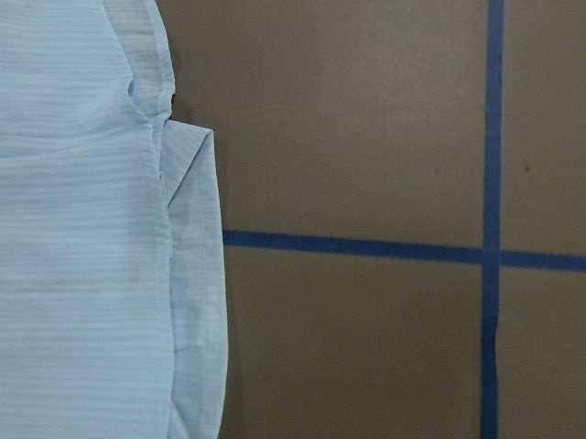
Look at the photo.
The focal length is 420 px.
distance camera to pixel (66, 113): 27.3 cm
far object pixel (465, 338) vs pixel (160, 41): pixel (160, 41)
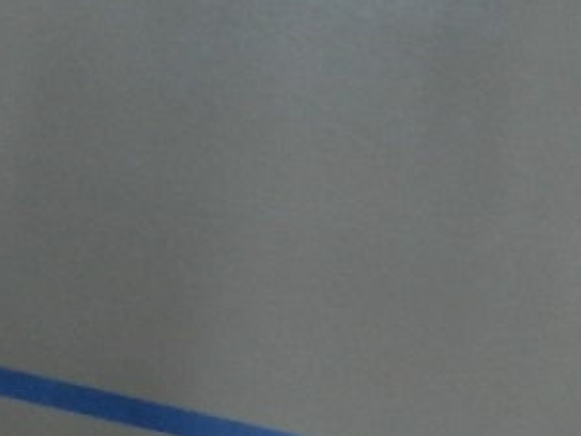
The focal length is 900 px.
distance camera to pixel (289, 340): 31.8 cm
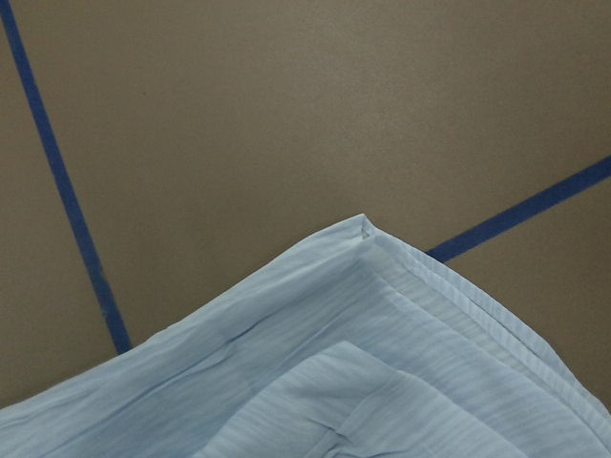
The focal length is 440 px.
distance camera to pixel (546, 214): 23.7 cm
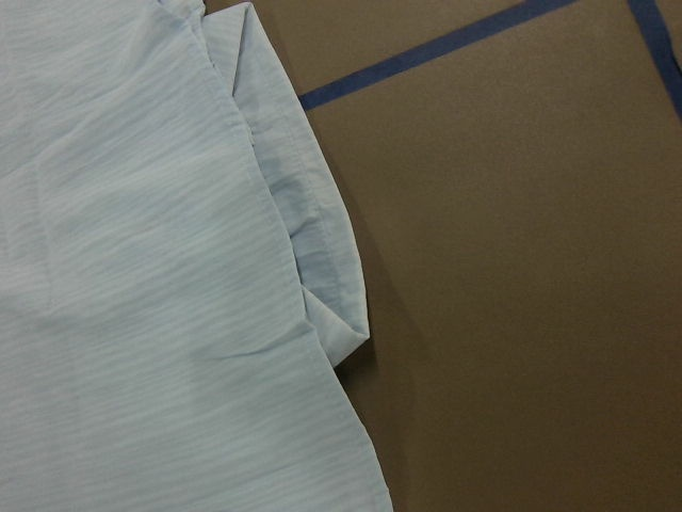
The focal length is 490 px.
distance camera to pixel (27, 414): 27.8 cm
